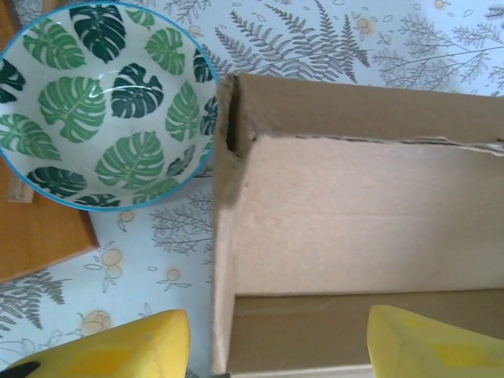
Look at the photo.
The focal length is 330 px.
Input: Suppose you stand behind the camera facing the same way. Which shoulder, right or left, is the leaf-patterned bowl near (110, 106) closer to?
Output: left
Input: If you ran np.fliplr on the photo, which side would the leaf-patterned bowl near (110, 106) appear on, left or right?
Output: right
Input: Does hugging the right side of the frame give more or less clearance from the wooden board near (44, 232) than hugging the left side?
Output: more
